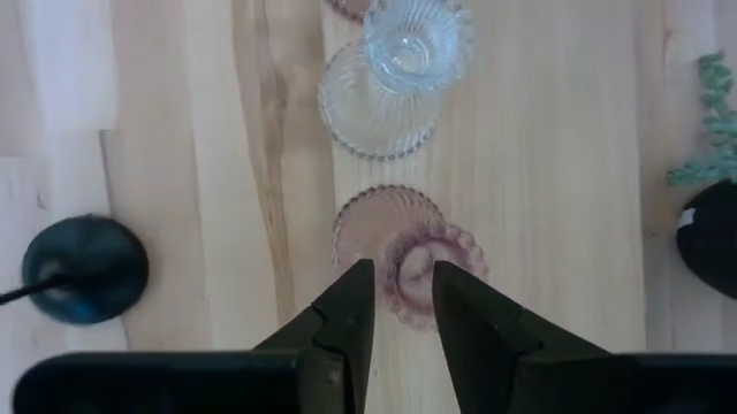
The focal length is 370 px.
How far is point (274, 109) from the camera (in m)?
0.25
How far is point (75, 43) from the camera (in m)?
0.23
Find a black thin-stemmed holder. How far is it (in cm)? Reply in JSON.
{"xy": [85, 260], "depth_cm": 22.1}
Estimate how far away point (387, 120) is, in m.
0.21
